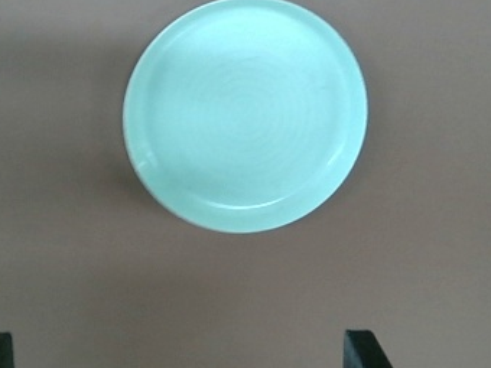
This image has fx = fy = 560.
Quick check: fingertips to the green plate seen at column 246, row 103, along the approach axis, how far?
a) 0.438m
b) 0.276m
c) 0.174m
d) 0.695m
b)
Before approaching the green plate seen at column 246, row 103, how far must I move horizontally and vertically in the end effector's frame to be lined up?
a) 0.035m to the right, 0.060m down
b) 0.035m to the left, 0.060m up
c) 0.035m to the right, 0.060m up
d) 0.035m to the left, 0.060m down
c)
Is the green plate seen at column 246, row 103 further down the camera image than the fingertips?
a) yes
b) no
b)
